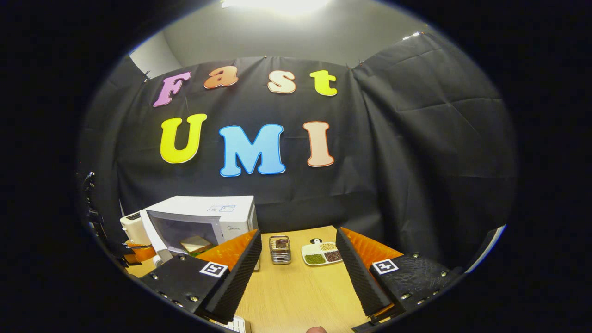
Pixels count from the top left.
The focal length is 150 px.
The image puts the food @ <195, 243> at a depth of 38.5 centimeters.
The range from the camera to the spot at pixel <305, 192> is 80.6 centimeters.
The distance from the camera to the spot at pixel <351, 270> is 8.6 centimeters.
In this image, the depth of the spot at pixel <289, 207> is roughly 77.9 centimeters.
